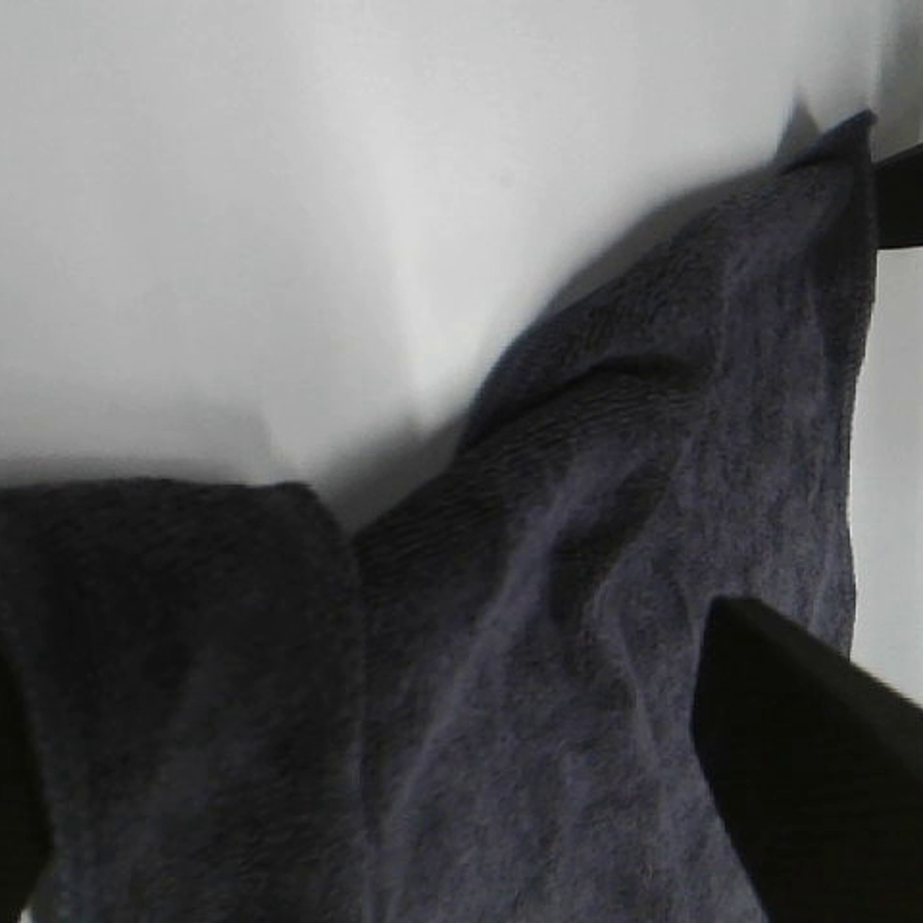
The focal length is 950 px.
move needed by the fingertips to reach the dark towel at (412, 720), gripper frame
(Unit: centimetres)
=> right: 0.4, down: 3.0, forward: 2.8
